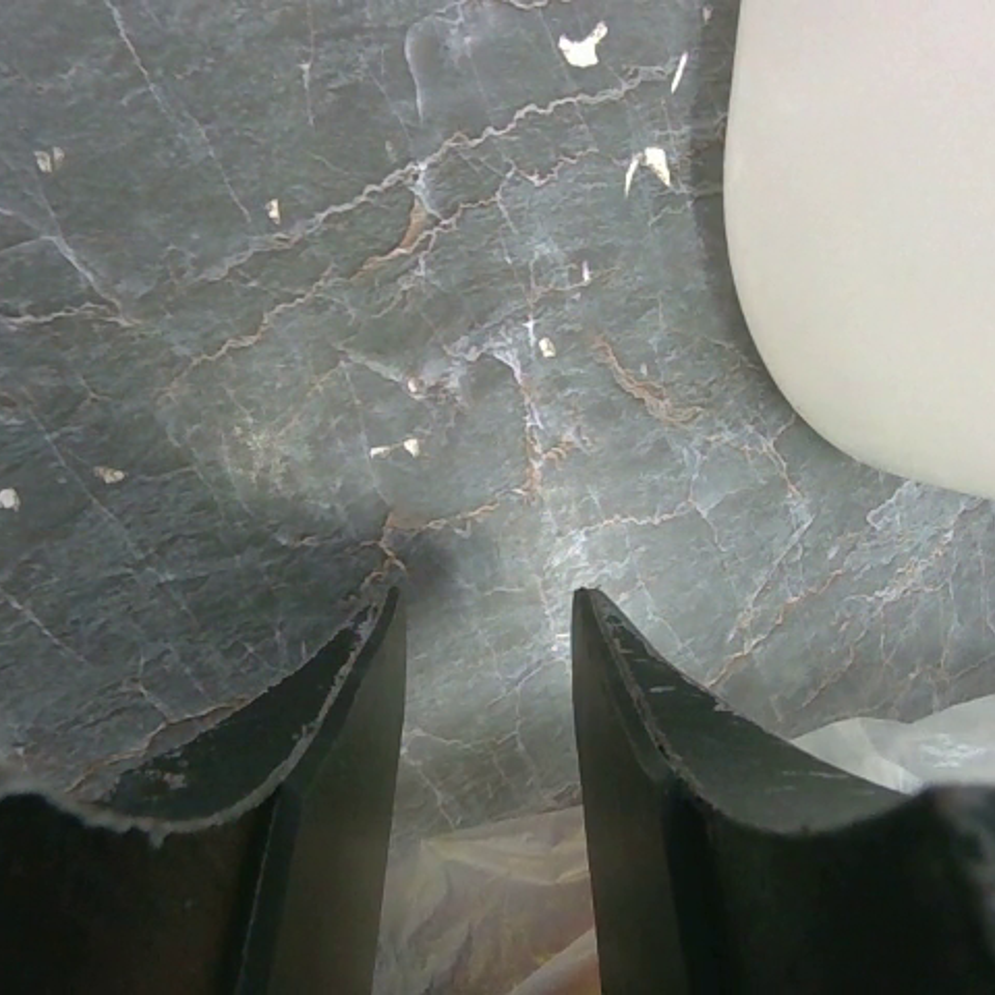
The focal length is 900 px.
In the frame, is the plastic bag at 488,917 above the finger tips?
no
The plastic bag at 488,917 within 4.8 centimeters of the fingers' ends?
no
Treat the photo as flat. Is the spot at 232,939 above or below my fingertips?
below
